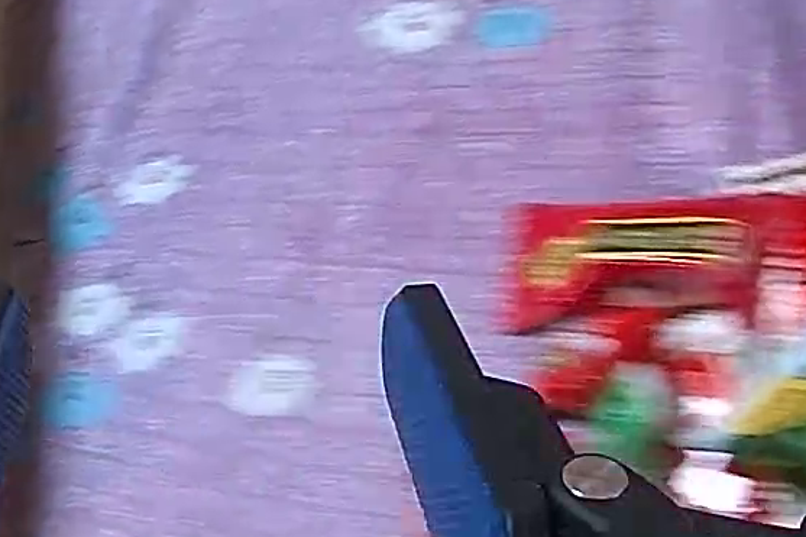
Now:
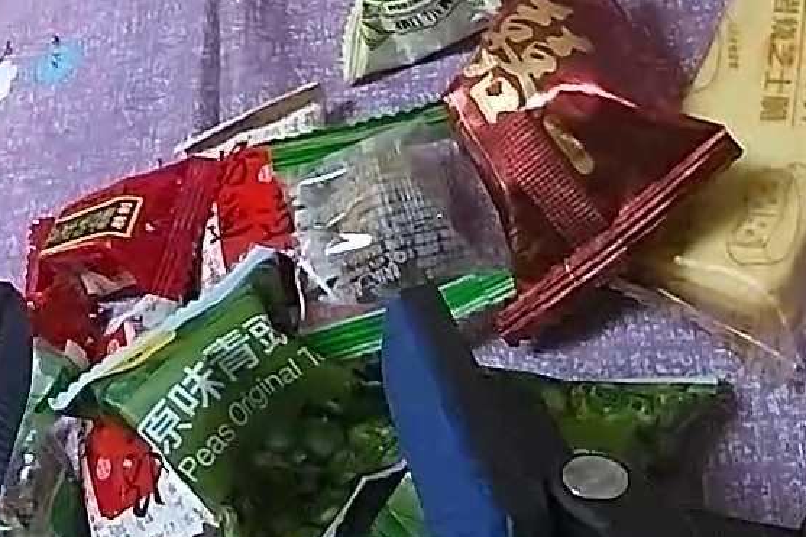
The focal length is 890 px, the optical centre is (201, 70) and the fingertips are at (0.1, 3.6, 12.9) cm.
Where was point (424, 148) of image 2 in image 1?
out of view
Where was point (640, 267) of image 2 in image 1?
out of view
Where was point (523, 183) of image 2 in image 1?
out of view
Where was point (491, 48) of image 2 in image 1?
out of view
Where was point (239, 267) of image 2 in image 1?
out of view
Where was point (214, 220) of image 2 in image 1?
[788, 262]
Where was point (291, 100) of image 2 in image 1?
out of view
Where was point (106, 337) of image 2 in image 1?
[680, 362]
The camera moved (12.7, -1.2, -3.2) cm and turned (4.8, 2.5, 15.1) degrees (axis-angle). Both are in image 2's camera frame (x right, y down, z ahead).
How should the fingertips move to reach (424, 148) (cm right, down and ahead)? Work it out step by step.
Same point in image 1: out of view, so can't triangulate
Depth by eye ≈ 16.3 cm
Right of the camera = (x - centre x) · depth / focal length = (424 - 201) · 16.3 / 890 = 4.1 cm
Down from the camera = (y - centre y) · depth / focal length = (148 - 70) · 16.3 / 890 = 1.4 cm
From the fingertips = (right, down, depth) - fingertips = (4.1, 1.4, 16.3) - (0.1, 3.6, 12.9) = (4.0, -2.2, 3.4) cm
Between the fingers? no
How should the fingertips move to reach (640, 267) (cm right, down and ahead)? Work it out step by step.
Same point in image 1: out of view, so can't triangulate
Depth by eye ≈ 13.6 cm
Right of the camera ≈ 7.5 cm
Down from the camera ≈ 3.3 cm
From the fingertips = (right, down, depth) - fingertips = (7.5, 3.3, 13.6) - (0.1, 3.6, 12.9) = (7.4, -0.3, 0.7) cm
Between the fingers? no
